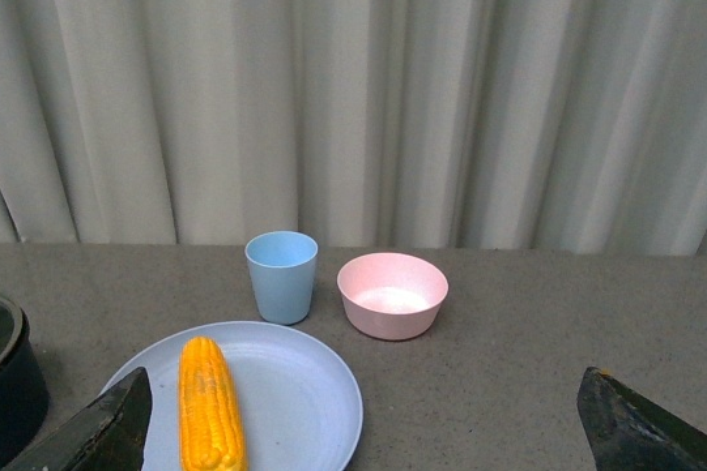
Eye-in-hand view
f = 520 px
Q: If one sentence says the corn is not left of centre and another says the corn is not right of centre, which sentence is correct, the second or the first?
A: the second
Q: Would a rule saying the gripper must be to the right of the corn, in the camera's view, be satisfied?
A: yes
